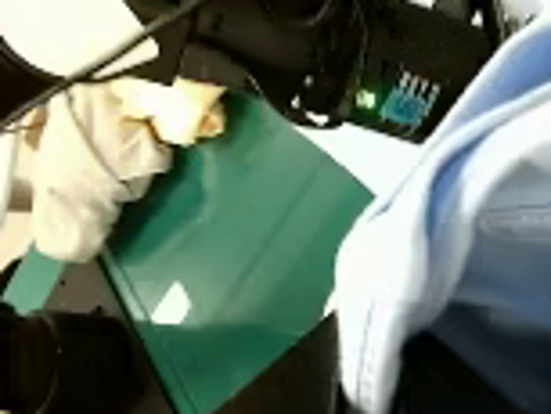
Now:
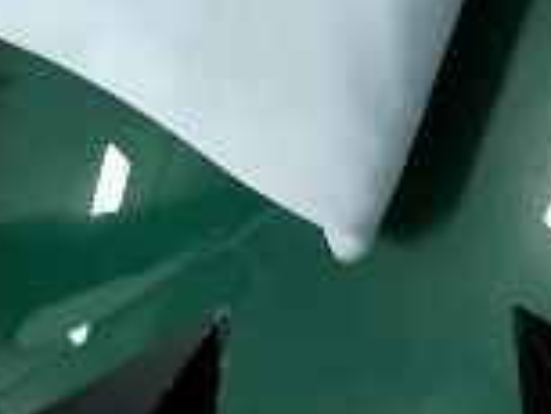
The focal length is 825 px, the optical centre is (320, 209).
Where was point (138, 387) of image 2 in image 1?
on the gripper
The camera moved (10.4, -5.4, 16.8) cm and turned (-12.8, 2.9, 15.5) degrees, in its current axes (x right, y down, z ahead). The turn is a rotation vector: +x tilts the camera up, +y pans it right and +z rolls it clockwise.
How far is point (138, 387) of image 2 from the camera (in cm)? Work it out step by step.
In image 1: it moves with the camera, so can't triangulate
Depth by eye ~ 13.0 cm
